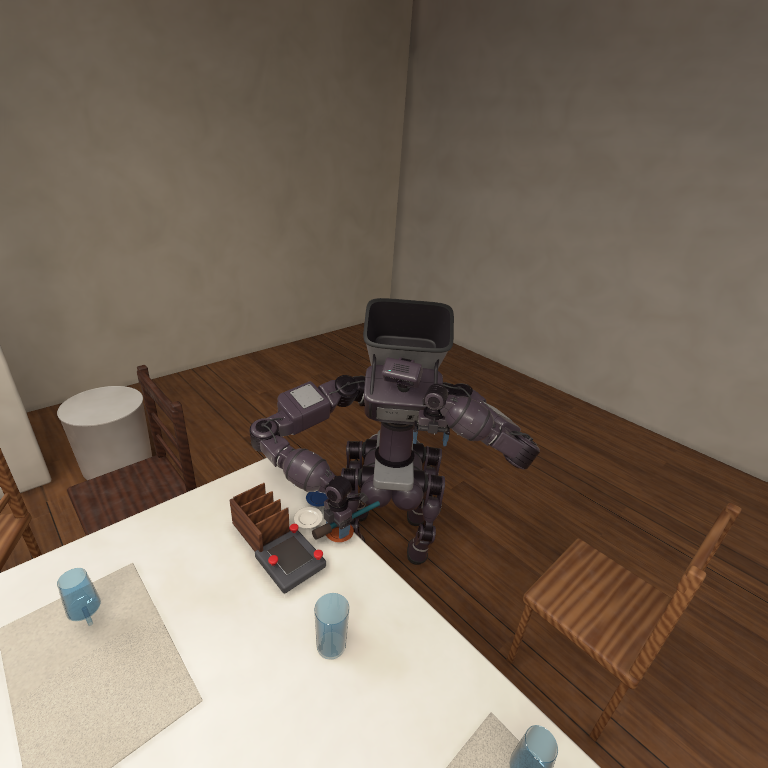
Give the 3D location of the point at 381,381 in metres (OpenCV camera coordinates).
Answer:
(-0.010, -0.010, 1.790)

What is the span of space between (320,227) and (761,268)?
350.4 cm

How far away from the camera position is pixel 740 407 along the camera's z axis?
3.19 metres

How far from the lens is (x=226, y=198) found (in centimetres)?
369.7

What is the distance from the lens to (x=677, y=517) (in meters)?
2.83

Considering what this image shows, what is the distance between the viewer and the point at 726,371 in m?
3.19

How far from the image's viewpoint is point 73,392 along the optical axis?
3501 mm

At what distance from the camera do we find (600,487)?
9.953 ft

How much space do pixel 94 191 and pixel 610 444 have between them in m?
4.17

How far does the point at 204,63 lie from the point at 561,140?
2.74m

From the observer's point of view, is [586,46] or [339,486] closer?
[339,486]

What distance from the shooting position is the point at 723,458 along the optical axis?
3.37 meters

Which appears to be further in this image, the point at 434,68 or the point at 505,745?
the point at 434,68

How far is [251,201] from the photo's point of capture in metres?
3.85

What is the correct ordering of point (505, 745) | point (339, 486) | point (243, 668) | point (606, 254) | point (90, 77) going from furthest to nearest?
point (606, 254)
point (90, 77)
point (339, 486)
point (243, 668)
point (505, 745)

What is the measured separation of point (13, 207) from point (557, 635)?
155.74 inches

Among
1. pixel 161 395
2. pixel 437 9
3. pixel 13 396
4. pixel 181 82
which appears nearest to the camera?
pixel 161 395

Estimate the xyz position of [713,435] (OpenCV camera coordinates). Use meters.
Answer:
(2.471, 0.386, 3.372)

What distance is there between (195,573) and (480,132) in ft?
13.65

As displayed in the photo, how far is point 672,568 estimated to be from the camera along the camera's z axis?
8.137ft

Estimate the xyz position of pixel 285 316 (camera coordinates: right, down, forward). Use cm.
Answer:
(-99.9, -68.4, 455.9)

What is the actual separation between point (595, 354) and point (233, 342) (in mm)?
3276

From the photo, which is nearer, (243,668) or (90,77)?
(243,668)
